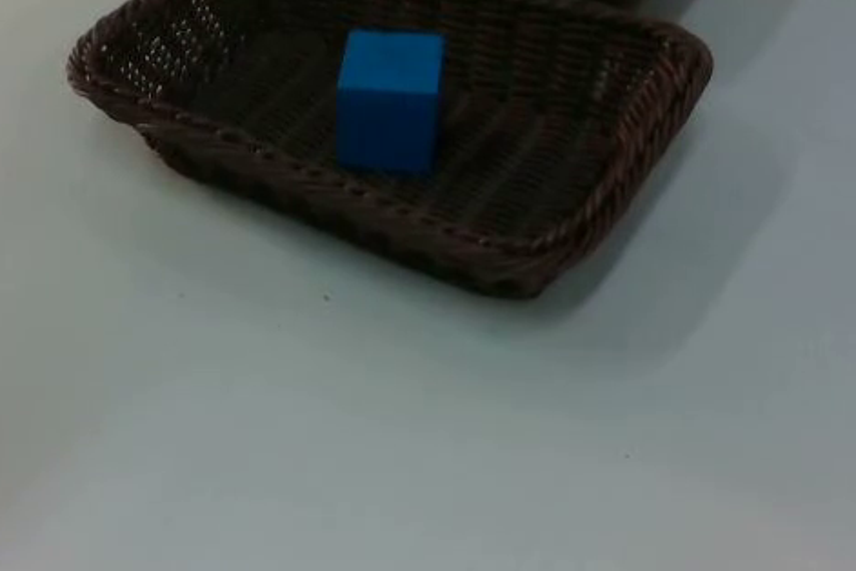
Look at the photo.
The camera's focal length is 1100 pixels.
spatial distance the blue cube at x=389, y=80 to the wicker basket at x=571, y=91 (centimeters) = 11
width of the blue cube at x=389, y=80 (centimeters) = 5
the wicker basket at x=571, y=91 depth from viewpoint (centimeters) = 59
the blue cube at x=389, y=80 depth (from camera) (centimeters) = 54
